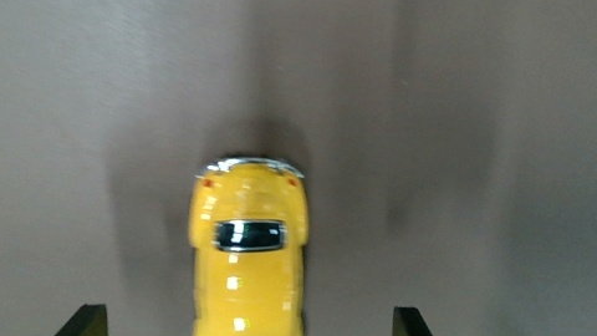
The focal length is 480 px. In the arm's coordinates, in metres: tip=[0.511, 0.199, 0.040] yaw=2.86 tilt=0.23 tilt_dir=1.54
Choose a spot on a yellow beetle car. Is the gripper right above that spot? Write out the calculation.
Yellow beetle car: pixel (249, 218)
Going straight down, the gripper lands at: (252, 294)
Offset right in the picture ≈ 0.000 m
Offset up in the picture ≈ 0.027 m
Picture right, in the arm's axes = (cos(yaw), sin(yaw)) = (cos(2.86), sin(2.86)) = (-0.961, 0.278)
Picture up, in the arm's axes = (-sin(yaw), cos(yaw)) = (-0.278, -0.961)
Move = offset right × picture right + offset up × picture up = 0.000 × (-0.961, 0.278) + 0.027 × (-0.278, -0.961) = (-0.008, -0.026) m
Target = tip + move = (0.511, 0.199) + (-0.008, -0.026) = (0.503, 0.173) m
Distance to move = √((-0.008)² + (-0.026)²) = 0.027 m
Lined up (within 0.02 m)? 0.027 ≥ 0.02, so no
